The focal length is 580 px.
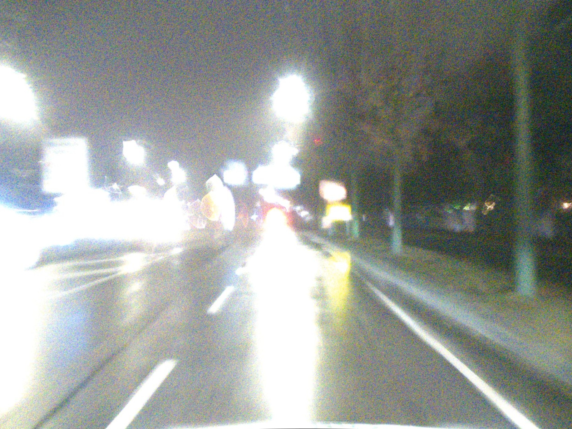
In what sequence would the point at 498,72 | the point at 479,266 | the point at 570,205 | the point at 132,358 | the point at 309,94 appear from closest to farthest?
the point at 132,358, the point at 498,72, the point at 479,266, the point at 309,94, the point at 570,205

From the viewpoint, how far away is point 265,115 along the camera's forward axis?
73025 millimetres

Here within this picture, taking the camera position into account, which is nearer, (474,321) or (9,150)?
(474,321)

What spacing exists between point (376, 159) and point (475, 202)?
20.4 meters

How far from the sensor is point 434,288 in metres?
10.6

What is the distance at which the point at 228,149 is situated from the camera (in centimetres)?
7333

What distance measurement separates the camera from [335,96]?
30.2 m

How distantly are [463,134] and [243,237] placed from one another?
5833 centimetres

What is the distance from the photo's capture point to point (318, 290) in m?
33.6

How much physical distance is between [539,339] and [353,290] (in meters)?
27.1

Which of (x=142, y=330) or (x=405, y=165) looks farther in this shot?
(x=405, y=165)

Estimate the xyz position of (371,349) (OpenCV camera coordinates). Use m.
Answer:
(1.00, 1.49, 6.68)

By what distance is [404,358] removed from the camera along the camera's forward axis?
6.30 metres

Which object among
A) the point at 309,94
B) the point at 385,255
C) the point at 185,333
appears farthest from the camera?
the point at 309,94

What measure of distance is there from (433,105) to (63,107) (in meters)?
13.8

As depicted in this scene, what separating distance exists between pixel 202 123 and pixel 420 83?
58.1m

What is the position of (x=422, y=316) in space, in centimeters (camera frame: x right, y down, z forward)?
(212, 150, 889)

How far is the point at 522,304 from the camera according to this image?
29.2ft

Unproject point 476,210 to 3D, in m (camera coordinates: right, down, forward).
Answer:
(15.89, -0.29, 47.80)

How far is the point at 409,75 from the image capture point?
53.8 ft

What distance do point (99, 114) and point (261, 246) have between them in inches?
2064

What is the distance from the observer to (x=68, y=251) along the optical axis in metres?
20.5

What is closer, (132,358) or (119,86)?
(132,358)
